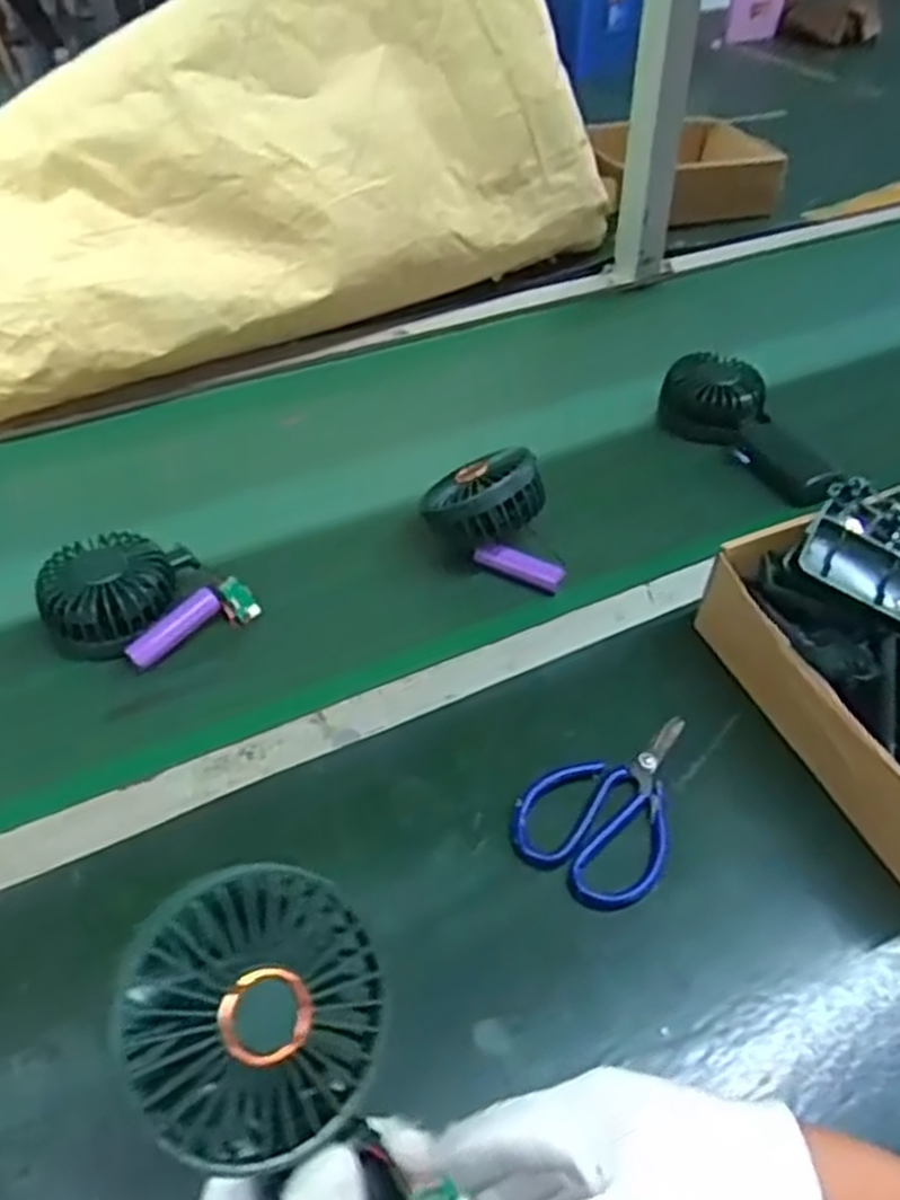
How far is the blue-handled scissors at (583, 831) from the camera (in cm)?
50.0
